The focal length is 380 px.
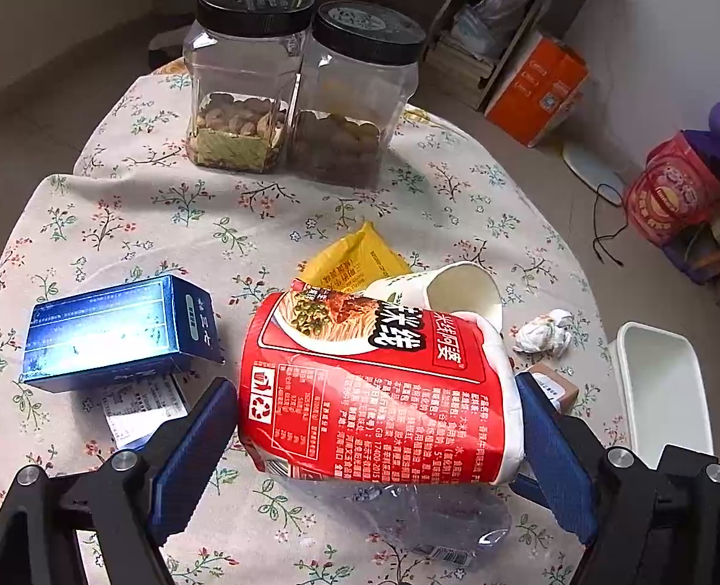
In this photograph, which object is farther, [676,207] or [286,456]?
[676,207]

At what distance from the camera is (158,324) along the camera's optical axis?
0.196m

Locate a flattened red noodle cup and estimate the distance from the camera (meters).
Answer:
(380,391), 0.104 meters

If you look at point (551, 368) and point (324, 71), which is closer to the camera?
point (324, 71)

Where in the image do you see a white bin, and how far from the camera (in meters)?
[664, 391], 0.444 meters

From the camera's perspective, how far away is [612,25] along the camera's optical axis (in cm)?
79.6

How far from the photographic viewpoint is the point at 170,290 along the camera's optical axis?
21.1 cm

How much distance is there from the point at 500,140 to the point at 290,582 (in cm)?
111.3

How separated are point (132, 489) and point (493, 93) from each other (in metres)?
1.227

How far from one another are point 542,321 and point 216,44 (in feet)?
1.154

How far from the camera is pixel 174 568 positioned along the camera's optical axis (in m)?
0.171

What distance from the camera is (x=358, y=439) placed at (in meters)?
0.100

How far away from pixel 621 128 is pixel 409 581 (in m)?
1.458

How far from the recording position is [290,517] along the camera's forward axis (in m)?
0.214

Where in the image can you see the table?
(145, 205)

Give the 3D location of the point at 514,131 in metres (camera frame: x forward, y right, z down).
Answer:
(1.018, 0.468, -0.489)

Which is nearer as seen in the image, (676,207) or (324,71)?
(324,71)

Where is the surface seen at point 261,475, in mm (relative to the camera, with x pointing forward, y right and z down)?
(224, -65, 120)

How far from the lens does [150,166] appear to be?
28.9 centimetres

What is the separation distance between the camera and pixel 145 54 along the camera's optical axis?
30.95 inches
